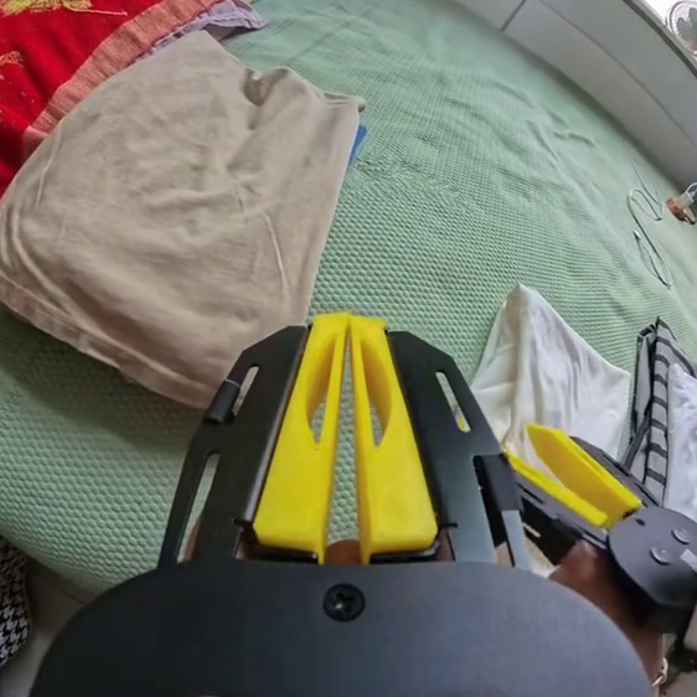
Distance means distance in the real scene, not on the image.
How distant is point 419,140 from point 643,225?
2.682ft

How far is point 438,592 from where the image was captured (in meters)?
0.050

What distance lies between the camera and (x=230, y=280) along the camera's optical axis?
26.9 centimetres

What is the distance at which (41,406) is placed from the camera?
253mm

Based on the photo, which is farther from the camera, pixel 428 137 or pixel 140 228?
pixel 428 137

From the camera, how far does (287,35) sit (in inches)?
21.14

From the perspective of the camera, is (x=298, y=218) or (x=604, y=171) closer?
(x=298, y=218)

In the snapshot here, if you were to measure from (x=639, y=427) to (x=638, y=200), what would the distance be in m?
0.867

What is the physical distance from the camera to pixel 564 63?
106.5 centimetres

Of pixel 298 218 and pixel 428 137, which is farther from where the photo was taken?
pixel 428 137

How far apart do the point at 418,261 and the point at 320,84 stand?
0.386m

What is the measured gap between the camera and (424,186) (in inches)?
18.33

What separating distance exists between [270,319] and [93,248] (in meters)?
0.159

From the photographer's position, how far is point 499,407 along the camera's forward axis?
39.2 cm

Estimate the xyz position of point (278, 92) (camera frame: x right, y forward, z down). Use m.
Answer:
(-0.088, 0.362, -0.320)

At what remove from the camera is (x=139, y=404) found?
0.950 ft

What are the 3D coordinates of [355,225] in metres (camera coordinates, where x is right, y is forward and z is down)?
(0.008, 0.401, -0.148)

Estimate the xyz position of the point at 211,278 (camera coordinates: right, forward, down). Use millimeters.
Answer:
(-111, 265, -56)

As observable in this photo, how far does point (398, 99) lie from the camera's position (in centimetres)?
54.8

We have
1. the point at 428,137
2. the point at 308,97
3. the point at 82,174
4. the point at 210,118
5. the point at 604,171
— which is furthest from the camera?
the point at 604,171

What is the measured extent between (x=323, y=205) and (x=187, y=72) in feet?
0.800

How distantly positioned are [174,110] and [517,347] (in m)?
0.494

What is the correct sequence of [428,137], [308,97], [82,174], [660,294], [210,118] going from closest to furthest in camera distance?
[82,174], [210,118], [308,97], [428,137], [660,294]
